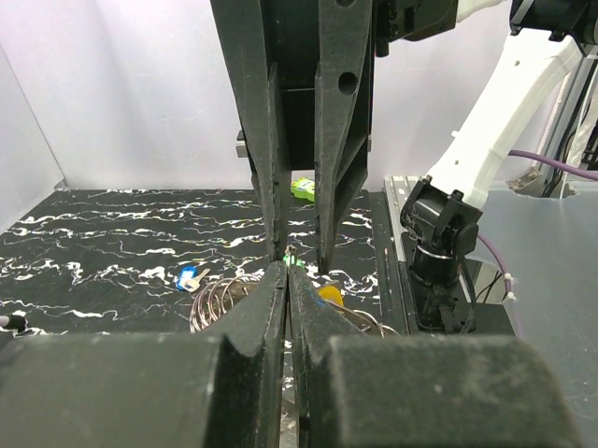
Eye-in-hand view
(1) Is the spot at pixel (505, 271) more distant from the camera than 14 inches?
Solution: Yes
(2) Is the spot at pixel (464, 192) more distant from the camera than 7 inches?
Solution: Yes
(3) Is the spot at pixel (126, 219) more distant from the camera than 58 inches?
Solution: No
(4) Is the spot at pixel (108, 108) more distant from the camera than 20 inches?
Solution: Yes
(5) Is the spot at pixel (522, 179) more distant from the camera than 20 inches?
Solution: Yes
(6) Is the spot at pixel (552, 245) more distant from the camera than 30 inches?
Solution: No
(7) How far does the spot at pixel (586, 122) lie from the point of view of this shot, in inches? Tell me briefly.
Solution: 24.8 inches.
